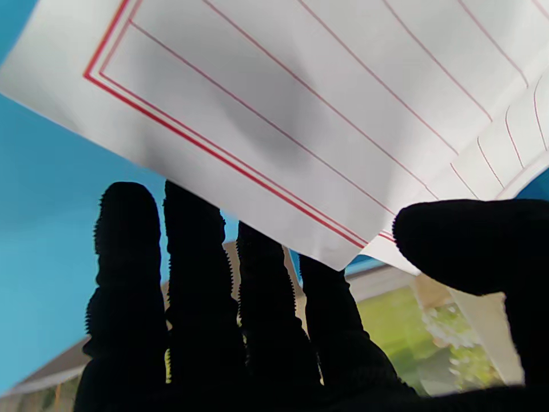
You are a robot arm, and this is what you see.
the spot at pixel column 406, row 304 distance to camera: 49 centimeters
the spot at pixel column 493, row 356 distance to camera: 43 centimeters
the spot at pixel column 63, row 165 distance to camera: 14 centimeters
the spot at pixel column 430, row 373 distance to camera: 44 centimeters
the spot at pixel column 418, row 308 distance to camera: 48 centimeters
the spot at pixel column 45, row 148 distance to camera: 13 centimeters
